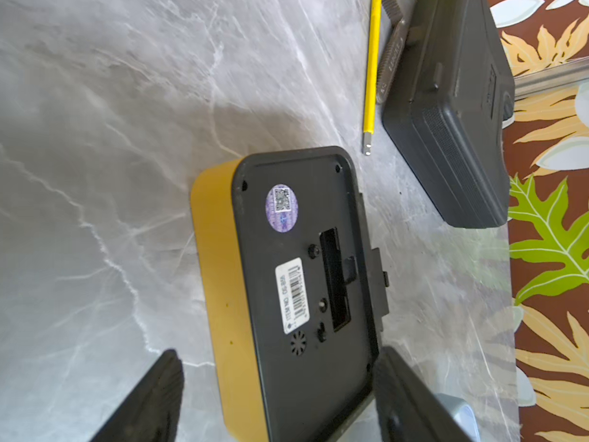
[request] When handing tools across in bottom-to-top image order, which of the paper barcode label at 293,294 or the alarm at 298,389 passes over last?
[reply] The paper barcode label
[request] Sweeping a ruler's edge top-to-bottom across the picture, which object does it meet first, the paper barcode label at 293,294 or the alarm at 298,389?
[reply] The paper barcode label
